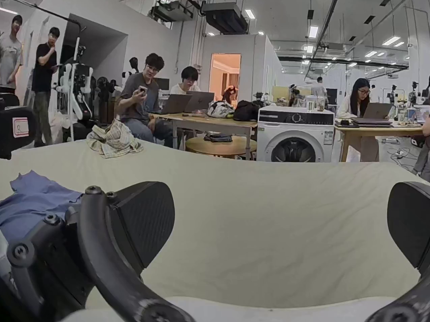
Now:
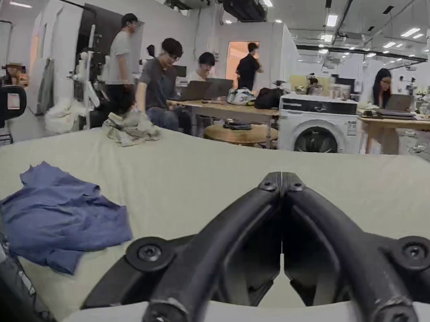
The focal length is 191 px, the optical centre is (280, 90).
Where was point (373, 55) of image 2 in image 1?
[355, 65]
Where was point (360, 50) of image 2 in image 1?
[342, 60]
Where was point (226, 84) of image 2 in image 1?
[206, 97]
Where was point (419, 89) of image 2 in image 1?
[400, 96]
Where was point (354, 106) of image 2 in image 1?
[331, 116]
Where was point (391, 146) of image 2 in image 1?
[371, 153]
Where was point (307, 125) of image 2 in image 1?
[285, 136]
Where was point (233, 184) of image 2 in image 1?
[208, 194]
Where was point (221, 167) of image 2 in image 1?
[198, 177]
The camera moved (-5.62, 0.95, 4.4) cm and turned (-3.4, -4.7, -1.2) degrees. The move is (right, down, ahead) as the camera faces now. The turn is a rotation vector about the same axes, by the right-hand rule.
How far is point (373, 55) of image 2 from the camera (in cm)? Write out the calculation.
Match in image 1: (355, 65)
Lens distortion: too large to triangulate
Depth ≈ 774.4 cm
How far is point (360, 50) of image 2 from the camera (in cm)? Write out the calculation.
Match in image 1: (342, 60)
Lens distortion: too large to triangulate
Depth ≈ 778.2 cm
